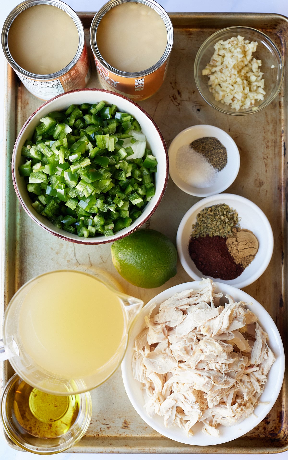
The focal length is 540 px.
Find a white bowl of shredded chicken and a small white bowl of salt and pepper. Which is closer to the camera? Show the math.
White bowl of shredded chicken: at (203, 363), depth ≈ 48.9 cm
Small white bowl of salt and pepper: at (204, 160), depth ≈ 56.0 cm
Comparison: 48.9 < 56.0
Closer: white bowl of shredded chicken
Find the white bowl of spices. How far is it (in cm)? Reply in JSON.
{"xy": [225, 240], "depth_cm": 55.3}
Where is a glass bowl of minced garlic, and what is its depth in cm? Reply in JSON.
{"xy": [238, 70], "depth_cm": 54.8}
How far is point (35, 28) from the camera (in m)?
0.500
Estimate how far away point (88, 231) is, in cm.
49.4
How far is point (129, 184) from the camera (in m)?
0.499
